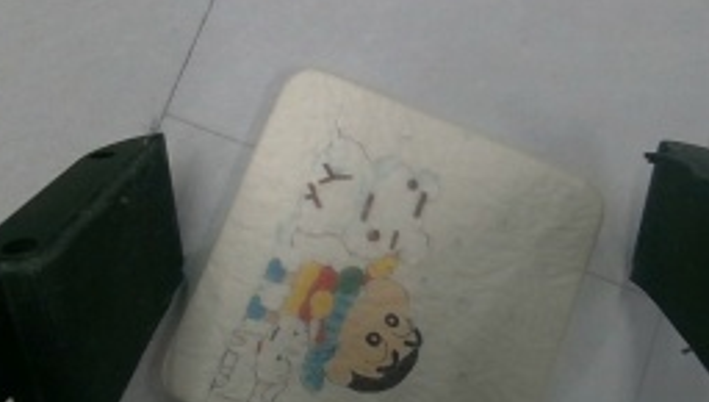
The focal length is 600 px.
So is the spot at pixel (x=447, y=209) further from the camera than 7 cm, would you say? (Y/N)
Y
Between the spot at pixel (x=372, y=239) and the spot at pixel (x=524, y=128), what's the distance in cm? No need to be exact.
3
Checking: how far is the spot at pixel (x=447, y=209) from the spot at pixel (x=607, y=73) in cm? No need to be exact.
4
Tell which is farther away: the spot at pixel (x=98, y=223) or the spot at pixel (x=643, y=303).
spot at pixel (x=643, y=303)
